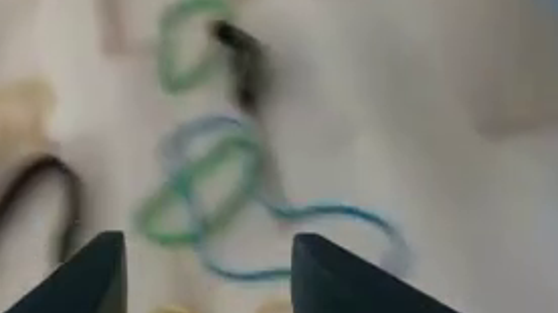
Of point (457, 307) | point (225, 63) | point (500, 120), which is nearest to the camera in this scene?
point (457, 307)

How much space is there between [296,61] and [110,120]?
11.1cm

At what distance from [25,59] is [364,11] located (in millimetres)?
226

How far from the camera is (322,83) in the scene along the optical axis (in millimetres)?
343

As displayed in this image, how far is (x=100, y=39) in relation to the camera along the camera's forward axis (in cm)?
41.0

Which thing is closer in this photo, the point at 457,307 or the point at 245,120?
the point at 457,307

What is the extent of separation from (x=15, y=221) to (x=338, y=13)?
213 mm

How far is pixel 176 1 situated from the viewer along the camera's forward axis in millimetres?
408

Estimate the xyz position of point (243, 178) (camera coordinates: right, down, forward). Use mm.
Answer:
(-19, 11, 325)

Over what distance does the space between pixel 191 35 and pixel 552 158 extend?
203 millimetres

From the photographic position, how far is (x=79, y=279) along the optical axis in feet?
0.269

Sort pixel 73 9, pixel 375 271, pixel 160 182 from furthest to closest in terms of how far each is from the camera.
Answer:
pixel 73 9
pixel 160 182
pixel 375 271

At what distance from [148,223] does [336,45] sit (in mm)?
134

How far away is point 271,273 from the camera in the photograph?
29.6 centimetres

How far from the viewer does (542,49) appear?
0.318m

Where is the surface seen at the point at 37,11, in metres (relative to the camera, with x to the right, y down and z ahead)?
(-0.174, -0.106, 0.448)

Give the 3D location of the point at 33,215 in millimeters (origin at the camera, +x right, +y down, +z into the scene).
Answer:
(-139, 33, 352)

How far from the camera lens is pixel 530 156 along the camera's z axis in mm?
293

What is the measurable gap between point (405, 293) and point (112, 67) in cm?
33.7

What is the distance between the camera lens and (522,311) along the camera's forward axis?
26.3 centimetres

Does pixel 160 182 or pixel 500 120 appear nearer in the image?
pixel 500 120

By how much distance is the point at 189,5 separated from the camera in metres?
0.402

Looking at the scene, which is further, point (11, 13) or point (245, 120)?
point (11, 13)
